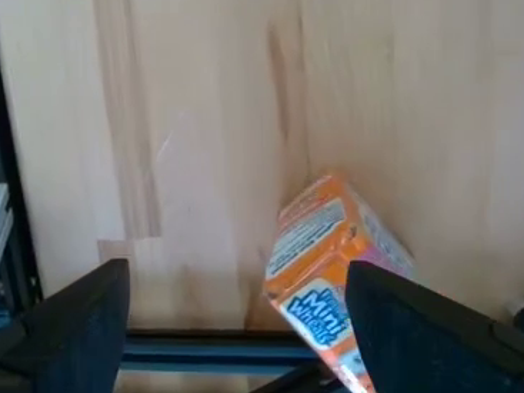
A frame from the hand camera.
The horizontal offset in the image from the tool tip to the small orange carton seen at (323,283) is 1.2 in right.
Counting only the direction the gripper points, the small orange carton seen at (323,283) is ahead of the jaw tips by 1.5 in.
